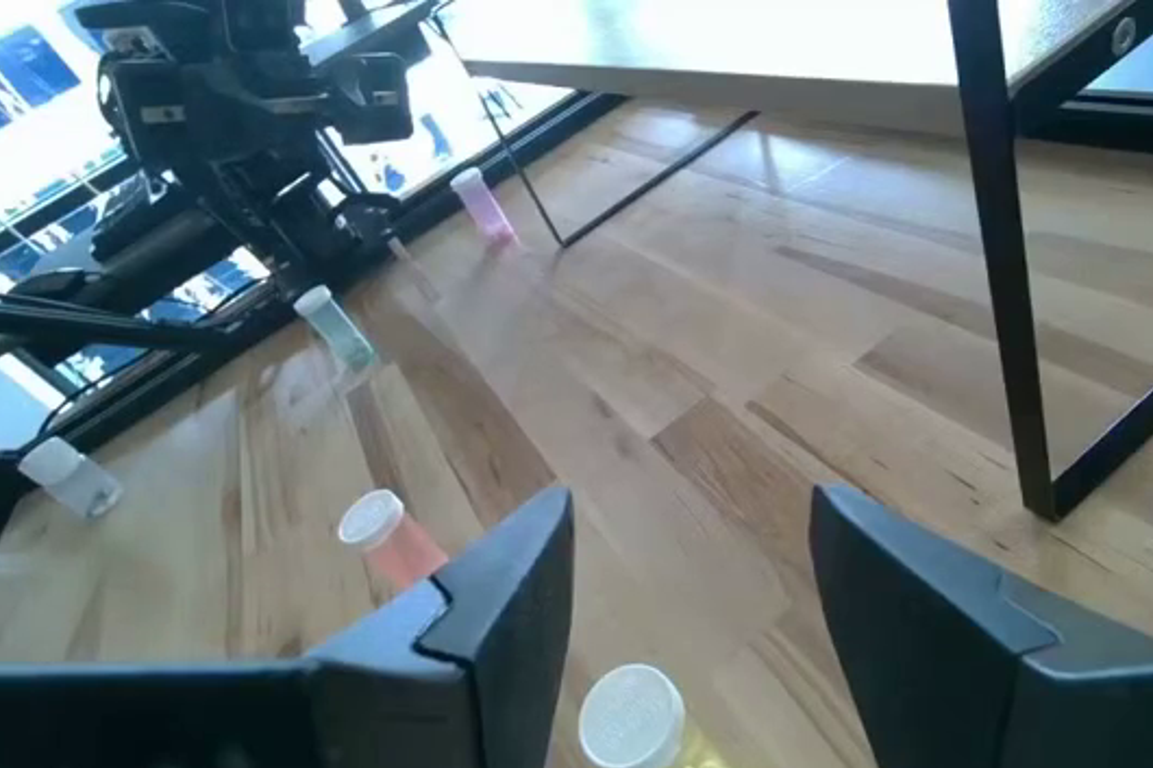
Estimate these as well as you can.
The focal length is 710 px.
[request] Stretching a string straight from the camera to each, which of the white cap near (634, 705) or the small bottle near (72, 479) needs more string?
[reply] the small bottle
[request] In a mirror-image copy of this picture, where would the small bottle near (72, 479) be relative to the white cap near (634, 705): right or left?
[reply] right
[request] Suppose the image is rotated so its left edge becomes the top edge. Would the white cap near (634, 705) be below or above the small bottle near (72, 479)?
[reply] below
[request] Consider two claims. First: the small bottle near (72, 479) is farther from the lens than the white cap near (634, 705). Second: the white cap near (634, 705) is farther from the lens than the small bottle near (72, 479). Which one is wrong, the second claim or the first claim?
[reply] the second claim
